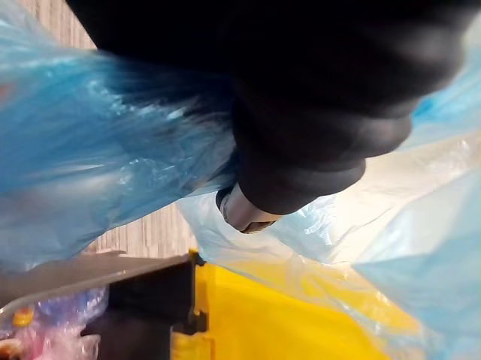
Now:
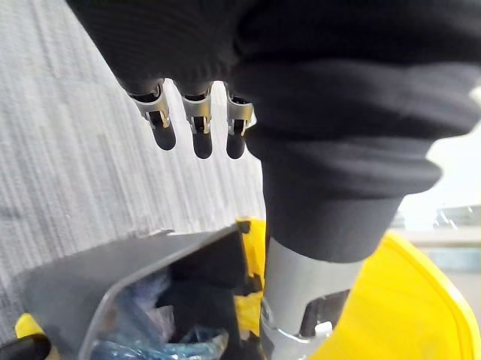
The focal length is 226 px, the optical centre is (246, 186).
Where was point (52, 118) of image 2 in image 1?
out of view
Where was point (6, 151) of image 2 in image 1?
out of view
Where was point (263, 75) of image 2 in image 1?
on the gripper
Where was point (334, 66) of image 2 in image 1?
on the gripper
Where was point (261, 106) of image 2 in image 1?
on the gripper
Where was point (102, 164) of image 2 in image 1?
hidden
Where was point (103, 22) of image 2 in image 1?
on the gripper
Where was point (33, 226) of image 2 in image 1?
out of view
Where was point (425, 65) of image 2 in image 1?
on the gripper
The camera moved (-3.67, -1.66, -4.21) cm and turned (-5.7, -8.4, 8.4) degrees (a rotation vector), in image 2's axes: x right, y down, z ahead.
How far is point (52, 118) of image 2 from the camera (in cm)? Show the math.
In image 1: out of view, so can't triangulate
Depth ≈ 49.6 cm
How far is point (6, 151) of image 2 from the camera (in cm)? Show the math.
In image 1: out of view, so can't triangulate
Depth ≈ 43.2 cm
